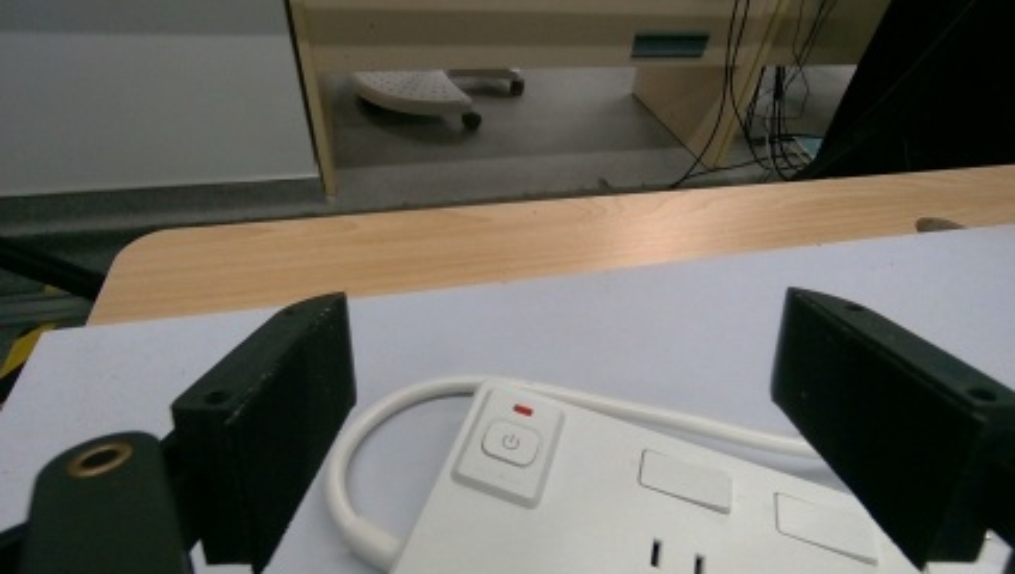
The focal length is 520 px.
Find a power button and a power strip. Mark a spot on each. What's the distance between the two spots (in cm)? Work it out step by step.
Power button: pixel (508, 438), depth ≈ 17.5 cm
Power strip: pixel (573, 493), depth ≈ 16.5 cm
Offset across the image ≈ 2.5 cm
Depth offset = 17.5 - 16.5 = 1.0 cm
Total distance = √(offset across the image² + depth offset²) = √(2.5² + 1.0²) = 2.7 cm
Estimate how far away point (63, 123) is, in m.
1.138
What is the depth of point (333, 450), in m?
0.187
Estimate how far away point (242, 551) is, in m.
0.067
